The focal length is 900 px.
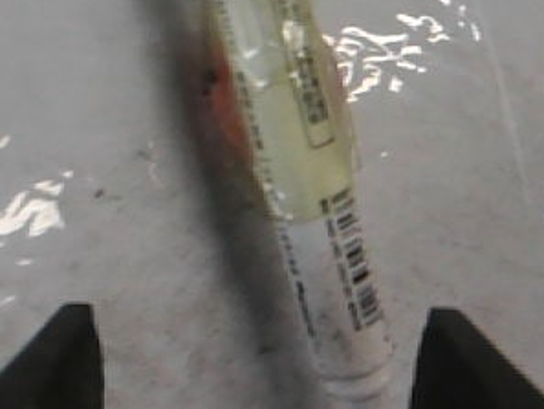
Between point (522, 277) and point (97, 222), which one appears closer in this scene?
point (97, 222)

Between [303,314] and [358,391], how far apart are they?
0.054 feet

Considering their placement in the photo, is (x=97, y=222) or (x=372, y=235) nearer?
(x=97, y=222)

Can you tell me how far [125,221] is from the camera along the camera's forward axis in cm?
16.0

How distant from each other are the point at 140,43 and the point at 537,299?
0.118m

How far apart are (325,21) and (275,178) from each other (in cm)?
4.9

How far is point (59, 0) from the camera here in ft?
0.505

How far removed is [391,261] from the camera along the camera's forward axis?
19.6 cm

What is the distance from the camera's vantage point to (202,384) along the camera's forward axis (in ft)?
0.552

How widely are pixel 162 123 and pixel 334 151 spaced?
33 mm

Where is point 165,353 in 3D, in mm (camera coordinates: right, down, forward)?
(-19, 26, 164)

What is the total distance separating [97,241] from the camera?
15.7cm

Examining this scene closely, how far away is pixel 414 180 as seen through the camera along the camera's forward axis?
201 millimetres

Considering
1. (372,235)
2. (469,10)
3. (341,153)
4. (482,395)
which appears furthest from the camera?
(469,10)

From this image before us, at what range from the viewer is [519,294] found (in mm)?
219

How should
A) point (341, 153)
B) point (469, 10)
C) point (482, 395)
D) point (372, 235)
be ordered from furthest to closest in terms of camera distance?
1. point (469, 10)
2. point (372, 235)
3. point (341, 153)
4. point (482, 395)

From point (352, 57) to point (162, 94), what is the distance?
0.048 metres

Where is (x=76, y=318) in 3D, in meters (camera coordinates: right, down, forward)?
(-0.023, 0.013, 0.108)

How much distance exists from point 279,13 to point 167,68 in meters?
0.029

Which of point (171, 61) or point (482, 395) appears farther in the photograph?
point (171, 61)

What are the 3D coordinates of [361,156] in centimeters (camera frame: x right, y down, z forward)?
(1.9, -1.0, 19.2)

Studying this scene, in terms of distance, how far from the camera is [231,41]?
0.150 metres

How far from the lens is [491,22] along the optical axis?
0.715ft
